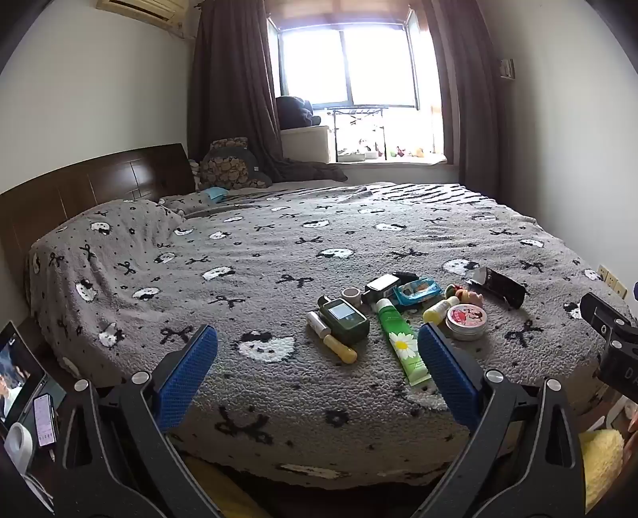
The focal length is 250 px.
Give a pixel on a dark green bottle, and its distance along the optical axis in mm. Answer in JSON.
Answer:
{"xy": [345, 321], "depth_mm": 351}

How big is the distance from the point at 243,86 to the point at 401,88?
1.615 m

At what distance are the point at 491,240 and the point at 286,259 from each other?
0.600 meters

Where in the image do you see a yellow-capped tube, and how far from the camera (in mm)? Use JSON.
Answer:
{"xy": [333, 339], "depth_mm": 340}

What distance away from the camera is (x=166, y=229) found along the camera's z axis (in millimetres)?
890

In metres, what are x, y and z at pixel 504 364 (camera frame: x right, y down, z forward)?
(0.258, 0.153, 0.248)

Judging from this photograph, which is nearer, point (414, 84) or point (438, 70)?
point (438, 70)

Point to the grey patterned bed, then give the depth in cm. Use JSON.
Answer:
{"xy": [279, 259], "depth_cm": 63.8}

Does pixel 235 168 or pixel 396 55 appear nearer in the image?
pixel 235 168

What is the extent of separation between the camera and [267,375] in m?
0.304

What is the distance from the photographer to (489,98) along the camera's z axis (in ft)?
4.026

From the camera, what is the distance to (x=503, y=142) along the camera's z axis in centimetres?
137.4

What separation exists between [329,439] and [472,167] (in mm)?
1944

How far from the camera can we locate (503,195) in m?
1.539

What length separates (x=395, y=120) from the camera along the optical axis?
2.186 metres

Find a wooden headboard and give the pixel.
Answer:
[100, 187]

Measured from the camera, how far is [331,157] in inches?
73.26

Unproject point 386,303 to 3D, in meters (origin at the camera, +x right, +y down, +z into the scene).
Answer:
(0.109, 0.077, 0.390)

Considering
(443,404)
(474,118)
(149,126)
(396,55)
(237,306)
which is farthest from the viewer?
(396,55)

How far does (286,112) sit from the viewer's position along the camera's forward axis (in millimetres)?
1674

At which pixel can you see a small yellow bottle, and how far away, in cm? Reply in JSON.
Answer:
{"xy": [439, 311], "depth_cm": 34.8}

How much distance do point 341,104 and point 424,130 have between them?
2.950 ft

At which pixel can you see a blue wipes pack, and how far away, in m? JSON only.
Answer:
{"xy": [417, 291], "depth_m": 0.427}
